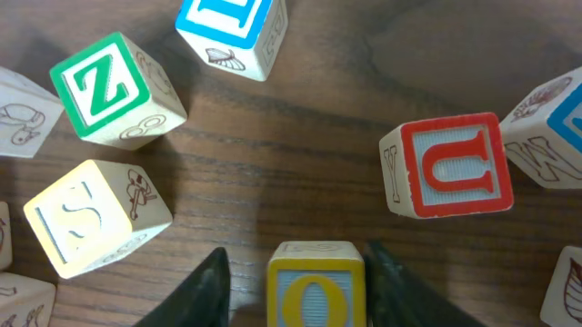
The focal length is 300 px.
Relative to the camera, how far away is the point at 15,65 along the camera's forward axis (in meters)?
0.140

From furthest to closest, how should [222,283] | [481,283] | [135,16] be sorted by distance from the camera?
[135,16] > [481,283] > [222,283]

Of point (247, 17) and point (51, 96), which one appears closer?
point (247, 17)

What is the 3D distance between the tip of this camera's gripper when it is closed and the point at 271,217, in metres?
0.030

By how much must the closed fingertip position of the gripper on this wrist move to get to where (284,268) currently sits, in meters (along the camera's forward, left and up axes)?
(-0.006, 0.001, 0.003)

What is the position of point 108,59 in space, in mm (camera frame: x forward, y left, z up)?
(103, 63, 36)

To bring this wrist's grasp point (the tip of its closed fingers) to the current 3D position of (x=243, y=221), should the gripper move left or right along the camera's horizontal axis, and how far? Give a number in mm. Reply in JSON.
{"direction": "left", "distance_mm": 18}

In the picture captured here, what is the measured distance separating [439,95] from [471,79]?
0.015 meters

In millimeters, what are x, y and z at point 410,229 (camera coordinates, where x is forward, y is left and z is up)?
(117, -49, -27)

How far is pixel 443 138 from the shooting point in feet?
0.294

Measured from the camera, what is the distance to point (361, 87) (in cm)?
12.4

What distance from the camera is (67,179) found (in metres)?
0.099

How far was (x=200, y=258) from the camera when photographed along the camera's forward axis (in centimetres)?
12.3

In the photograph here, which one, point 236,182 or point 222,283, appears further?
point 236,182

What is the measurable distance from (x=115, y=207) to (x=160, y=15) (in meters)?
0.092

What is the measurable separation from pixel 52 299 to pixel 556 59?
0.233 meters

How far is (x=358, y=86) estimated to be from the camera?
0.408 ft

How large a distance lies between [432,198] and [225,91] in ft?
0.302

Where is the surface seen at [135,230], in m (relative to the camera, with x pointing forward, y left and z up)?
(0.097, 0.050, -0.023)

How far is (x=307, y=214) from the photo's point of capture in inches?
4.76

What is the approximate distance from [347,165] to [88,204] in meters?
0.095

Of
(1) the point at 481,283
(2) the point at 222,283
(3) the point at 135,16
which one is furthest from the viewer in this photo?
(3) the point at 135,16

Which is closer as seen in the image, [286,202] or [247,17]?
[247,17]

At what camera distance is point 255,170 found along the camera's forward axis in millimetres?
125

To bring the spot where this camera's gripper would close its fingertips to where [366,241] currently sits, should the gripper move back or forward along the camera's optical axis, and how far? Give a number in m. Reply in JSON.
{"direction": "forward", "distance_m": 0.023}

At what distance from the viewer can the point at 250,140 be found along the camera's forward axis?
0.126 m

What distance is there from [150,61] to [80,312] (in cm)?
11.0
